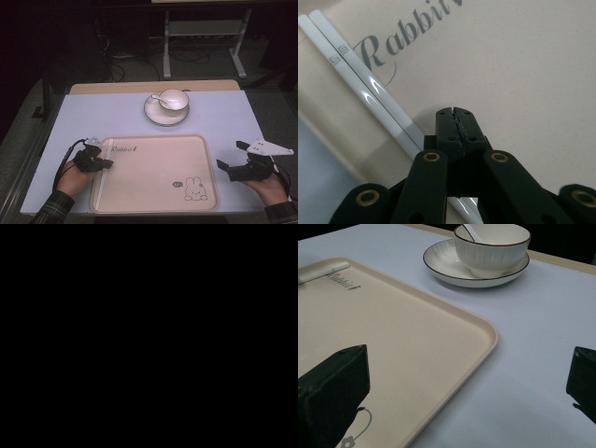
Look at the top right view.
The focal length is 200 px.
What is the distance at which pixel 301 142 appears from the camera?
10.4cm

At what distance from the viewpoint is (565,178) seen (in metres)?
0.128

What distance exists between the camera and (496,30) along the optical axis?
0.148 metres

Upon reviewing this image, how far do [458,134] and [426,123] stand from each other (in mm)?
42

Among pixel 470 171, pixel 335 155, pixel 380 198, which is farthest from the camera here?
pixel 335 155

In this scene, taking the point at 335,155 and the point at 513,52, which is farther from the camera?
the point at 513,52

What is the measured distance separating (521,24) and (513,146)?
0.300 ft

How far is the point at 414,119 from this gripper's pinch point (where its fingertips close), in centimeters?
2.3

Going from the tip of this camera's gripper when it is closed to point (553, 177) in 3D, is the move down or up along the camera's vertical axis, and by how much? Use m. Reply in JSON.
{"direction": "down", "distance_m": 0.032}

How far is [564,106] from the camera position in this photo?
142mm

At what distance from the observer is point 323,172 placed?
103 millimetres

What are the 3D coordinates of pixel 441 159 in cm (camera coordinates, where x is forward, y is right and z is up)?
(6.9, -0.2, -1.6)

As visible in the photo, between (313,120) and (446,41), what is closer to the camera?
(313,120)

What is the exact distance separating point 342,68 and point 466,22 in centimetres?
9.0

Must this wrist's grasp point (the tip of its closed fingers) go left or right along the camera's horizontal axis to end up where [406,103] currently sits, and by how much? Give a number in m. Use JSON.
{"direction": "left", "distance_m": 0.027}

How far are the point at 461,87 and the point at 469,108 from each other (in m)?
0.015

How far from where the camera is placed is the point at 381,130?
114 mm

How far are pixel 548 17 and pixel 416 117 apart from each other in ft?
0.427

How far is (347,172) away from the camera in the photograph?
0.105 m

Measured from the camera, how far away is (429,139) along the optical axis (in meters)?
0.087

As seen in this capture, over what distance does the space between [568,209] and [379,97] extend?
102mm

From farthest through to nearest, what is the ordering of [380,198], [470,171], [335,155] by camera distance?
[335,155], [470,171], [380,198]

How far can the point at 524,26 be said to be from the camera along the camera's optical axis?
0.154 metres

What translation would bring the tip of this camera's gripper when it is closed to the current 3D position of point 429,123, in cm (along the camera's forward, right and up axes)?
(0.6, -1.4, 0.1)

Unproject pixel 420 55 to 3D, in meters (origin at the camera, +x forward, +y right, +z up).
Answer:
(0.131, -0.018, 0.037)

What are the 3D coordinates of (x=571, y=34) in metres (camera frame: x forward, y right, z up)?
(0.162, 0.096, 0.060)

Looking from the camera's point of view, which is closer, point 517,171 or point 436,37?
point 517,171
